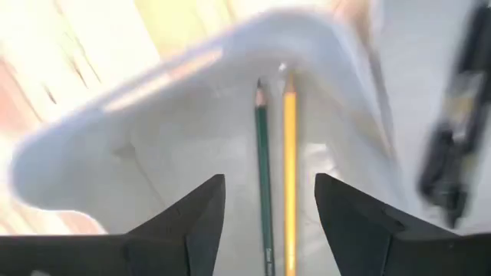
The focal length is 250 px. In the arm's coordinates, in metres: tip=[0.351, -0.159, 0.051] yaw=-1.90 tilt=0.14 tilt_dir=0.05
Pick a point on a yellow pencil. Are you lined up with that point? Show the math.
Yellow pencil: at (290, 176)
Going straight down, the gripper lands at: (266, 146)
Offset right in the picture ≈ 0.017 m
Offset up in the picture ≈ -0.021 m
Picture right, in the arm's axes = (cos(yaw), sin(yaw)) = (cos(-1.90), sin(-1.90)) = (-0.323, -0.946)
Picture up, in the arm's axes = (-sin(yaw), cos(yaw)) = (0.946, -0.323)
Move = offset right × picture right + offset up × picture up = 0.017 × (-0.323, -0.946) + (-0.021) × (0.946, -0.323) = (-0.025, -0.009) m
Goal = tip + move = (0.351, -0.159) + (-0.025, -0.009) = (0.326, -0.168) m
Distance to move = √((-0.025)² + (-0.009)²) = 0.027 m
Lined up (within 0.02 m)? 0.027 ≥ 0.02, so no
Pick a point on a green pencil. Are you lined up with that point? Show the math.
Green pencil: at (263, 191)
Going straight down, the gripper lands at: (266, 146)
Offset right in the picture ≈ -0.002 m
Offset up in the picture ≈ -0.032 m
Picture right, in the arm's axes = (cos(yaw), sin(yaw)) = (cos(-1.90), sin(-1.90)) = (-0.323, -0.946)
Picture up, in the arm's axes = (-sin(yaw), cos(yaw)) = (0.946, -0.323)
Move = offset right × picture right + offset up × picture up = -0.002 × (-0.323, -0.946) + (-0.032) × (0.946, -0.323) = (-0.030, 0.012) m
Goal = tip + move = (0.351, -0.159) + (-0.030, 0.012) = (0.321, -0.147) m
Distance to move = √((-0.030)² + 0.012²) = 0.032 m
Lined up (within 0.02 m)? 0.032 ≥ 0.02, so no
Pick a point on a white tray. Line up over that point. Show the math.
White tray: at (153, 100)
Going straight down, the gripper lands at: (266, 146)
Offset right in the picture ≈ -0.074 m
Offset up in the picture ≈ 0.032 m
Picture right, in the arm's axes = (cos(yaw), sin(yaw)) = (cos(-1.90), sin(-1.90)) = (-0.323, -0.946)
Picture up, in the arm's axes = (-sin(yaw), cos(yaw)) = (0.946, -0.323)
Move = offset right × picture right + offset up × picture up = -0.074 × (-0.323, -0.946) + 0.032 × (0.946, -0.323) = (0.054, 0.060) m
Goal = tip + move = (0.351, -0.159) + (0.054, 0.060) = (0.405, -0.099) m
Distance to move = √(0.054² + 0.060²) = 0.081 m
Lined up before moving (within 0.02 m)? 0.081 ≥ 0.02, so no
